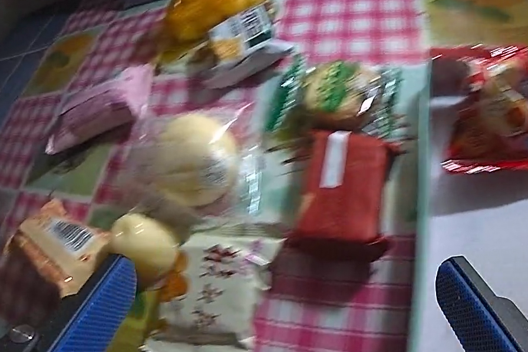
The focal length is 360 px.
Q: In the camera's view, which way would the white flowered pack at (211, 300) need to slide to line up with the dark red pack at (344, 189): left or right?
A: Right.
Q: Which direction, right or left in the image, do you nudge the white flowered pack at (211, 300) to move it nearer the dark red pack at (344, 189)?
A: Right.
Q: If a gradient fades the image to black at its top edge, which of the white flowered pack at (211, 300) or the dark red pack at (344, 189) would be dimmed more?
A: The dark red pack.
